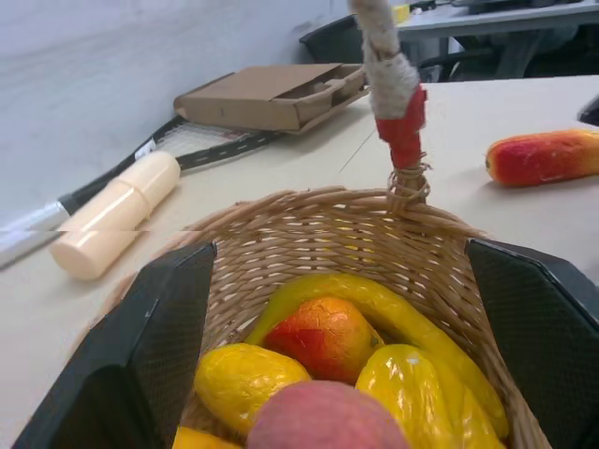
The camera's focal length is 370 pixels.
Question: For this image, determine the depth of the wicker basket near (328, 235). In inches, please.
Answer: 9.7

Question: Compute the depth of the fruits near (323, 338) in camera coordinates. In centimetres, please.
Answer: 20.2

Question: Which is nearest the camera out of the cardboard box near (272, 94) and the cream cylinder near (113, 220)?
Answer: cream cylinder

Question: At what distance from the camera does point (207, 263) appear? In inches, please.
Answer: 3.8

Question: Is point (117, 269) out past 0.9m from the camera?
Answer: no

